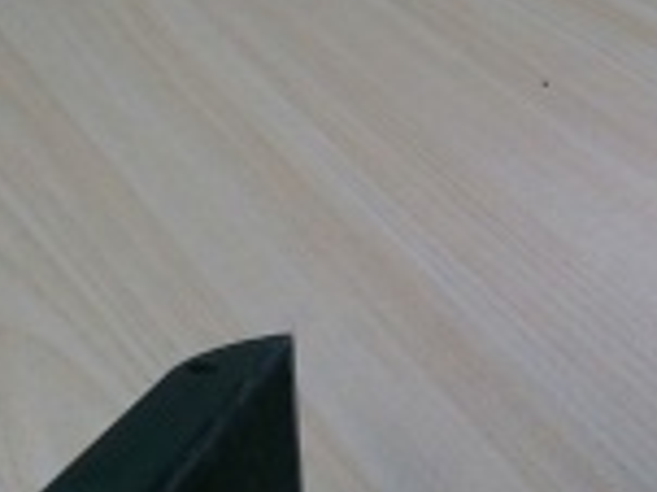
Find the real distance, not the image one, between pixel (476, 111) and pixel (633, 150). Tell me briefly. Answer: The real-world distance between pixel (476, 111) and pixel (633, 150) is approximately 3.8 cm.
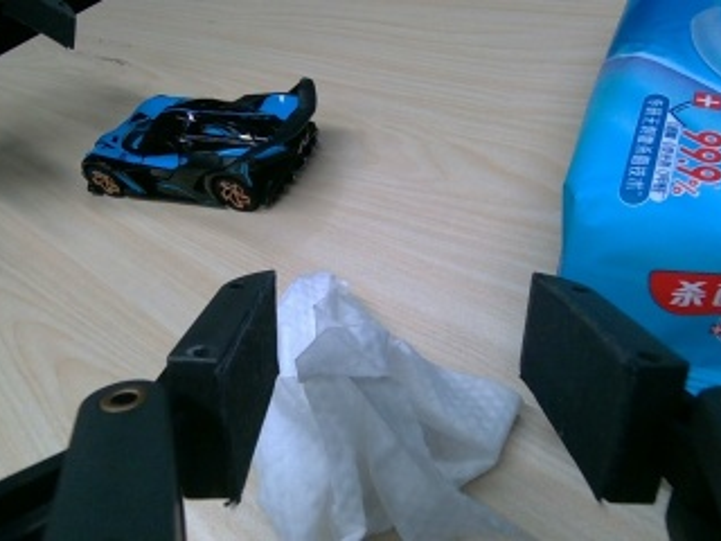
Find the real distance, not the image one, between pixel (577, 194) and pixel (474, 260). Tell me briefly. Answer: The real-world distance between pixel (577, 194) and pixel (474, 260) is approximately 7.2 cm.
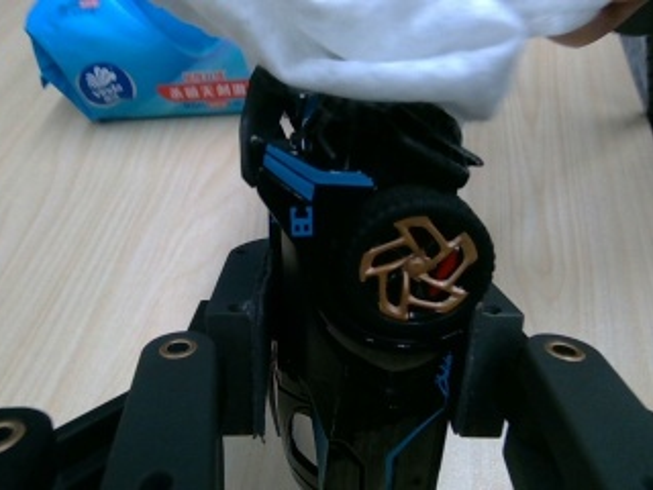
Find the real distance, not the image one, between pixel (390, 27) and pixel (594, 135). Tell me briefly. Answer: The real-world distance between pixel (390, 27) and pixel (594, 135) is approximately 25.4 cm.
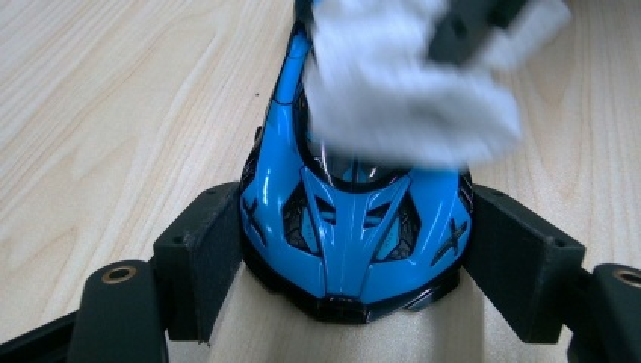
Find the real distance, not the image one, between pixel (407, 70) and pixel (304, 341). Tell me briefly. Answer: The real-world distance between pixel (407, 70) and pixel (304, 341) is approximately 7.9 cm.
